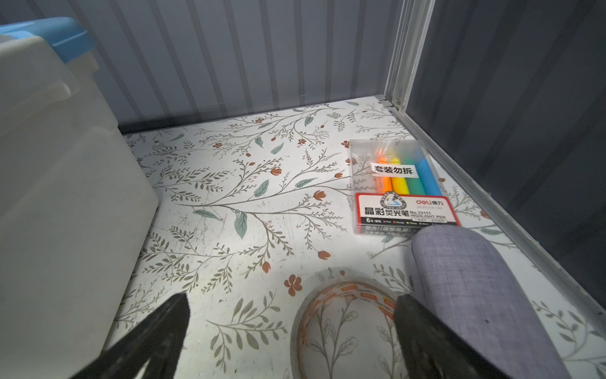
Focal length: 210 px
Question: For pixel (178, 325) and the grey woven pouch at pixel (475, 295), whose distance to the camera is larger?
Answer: the grey woven pouch at pixel (475, 295)

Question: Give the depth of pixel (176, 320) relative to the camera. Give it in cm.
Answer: 8.3 centimeters

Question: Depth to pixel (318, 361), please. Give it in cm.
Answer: 15.3 centimeters

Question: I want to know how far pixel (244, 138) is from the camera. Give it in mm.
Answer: 366 millimeters

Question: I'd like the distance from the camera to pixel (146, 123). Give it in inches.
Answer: 17.8 inches

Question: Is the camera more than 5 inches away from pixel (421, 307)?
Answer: nope

